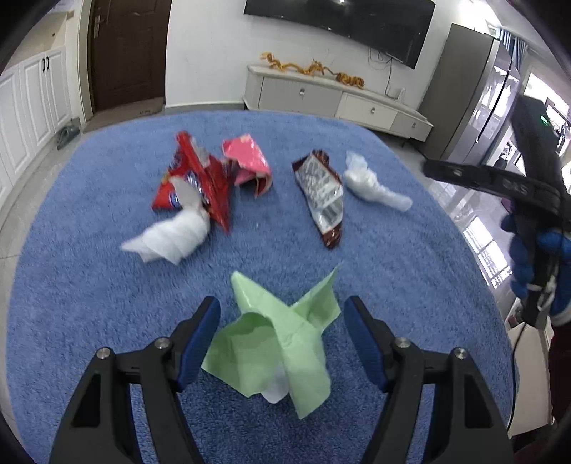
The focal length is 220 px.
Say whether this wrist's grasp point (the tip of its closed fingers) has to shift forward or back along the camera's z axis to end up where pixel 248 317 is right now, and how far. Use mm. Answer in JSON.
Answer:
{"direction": "back", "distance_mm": 19}

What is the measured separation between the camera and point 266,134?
0.300m

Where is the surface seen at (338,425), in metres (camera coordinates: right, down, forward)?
(0.036, 0.120, 0.101)

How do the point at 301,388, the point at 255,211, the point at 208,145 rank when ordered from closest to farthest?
the point at 301,388
the point at 255,211
the point at 208,145

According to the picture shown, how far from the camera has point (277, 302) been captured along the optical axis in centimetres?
11.3

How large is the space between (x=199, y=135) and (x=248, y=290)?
258 millimetres

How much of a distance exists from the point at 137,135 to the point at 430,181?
1.954m

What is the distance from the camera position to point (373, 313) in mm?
157

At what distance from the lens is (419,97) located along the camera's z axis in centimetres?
164.9

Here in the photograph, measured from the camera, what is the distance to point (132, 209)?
0.573ft

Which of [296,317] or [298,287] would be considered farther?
[298,287]

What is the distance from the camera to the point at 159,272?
145 millimetres

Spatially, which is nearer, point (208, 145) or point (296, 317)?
point (296, 317)

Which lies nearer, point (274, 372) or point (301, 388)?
point (301, 388)

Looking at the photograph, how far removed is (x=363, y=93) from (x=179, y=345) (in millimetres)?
1832

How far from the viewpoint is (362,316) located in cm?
9.0

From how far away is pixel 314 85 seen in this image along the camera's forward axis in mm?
1198

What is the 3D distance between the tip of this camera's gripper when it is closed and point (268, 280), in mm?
32

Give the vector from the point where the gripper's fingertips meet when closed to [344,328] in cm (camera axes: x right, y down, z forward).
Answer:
(4.5, 2.9, 1.6)

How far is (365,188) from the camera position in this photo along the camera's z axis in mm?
229

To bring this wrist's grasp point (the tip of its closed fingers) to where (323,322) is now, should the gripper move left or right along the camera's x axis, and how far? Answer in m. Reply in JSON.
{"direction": "right", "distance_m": 0.028}

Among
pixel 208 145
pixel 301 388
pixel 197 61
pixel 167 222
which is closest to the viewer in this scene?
pixel 301 388

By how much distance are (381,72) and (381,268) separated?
2111mm

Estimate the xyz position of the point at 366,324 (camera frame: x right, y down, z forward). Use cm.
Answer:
(3.6, 3.6, 8.4)

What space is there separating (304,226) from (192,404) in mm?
170

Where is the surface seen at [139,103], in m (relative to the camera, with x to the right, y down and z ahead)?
(-1.418, -1.356, 1.508)

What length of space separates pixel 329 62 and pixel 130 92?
190.6 centimetres
